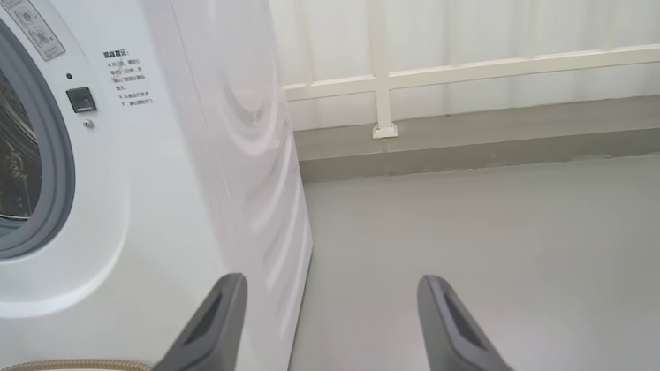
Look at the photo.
distant one of the spot at x=189, y=186, the spot at x=494, y=30 - The spot at x=494, y=30.
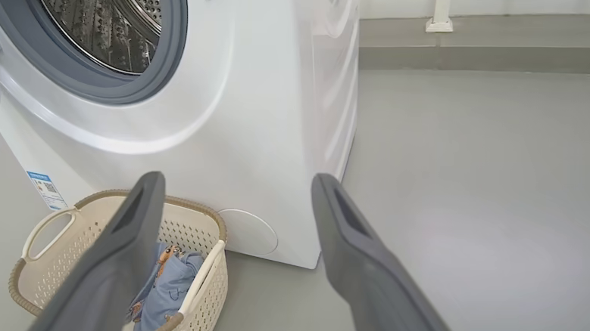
distant one of the spot at x=276, y=13, the spot at x=496, y=318 - The spot at x=496, y=318.
